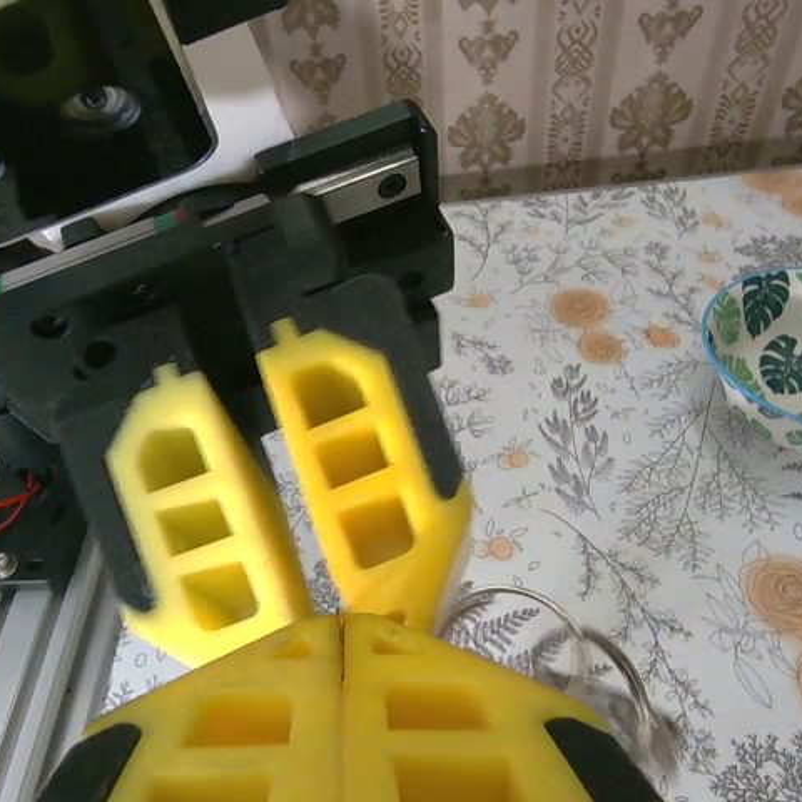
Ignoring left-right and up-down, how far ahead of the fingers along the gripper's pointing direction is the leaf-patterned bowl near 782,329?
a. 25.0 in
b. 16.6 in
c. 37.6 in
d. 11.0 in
d
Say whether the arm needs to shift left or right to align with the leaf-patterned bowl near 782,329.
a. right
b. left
a
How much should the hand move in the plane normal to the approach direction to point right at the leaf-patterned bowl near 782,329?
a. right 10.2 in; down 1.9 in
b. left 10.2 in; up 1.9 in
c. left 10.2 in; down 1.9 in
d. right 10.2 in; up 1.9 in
a
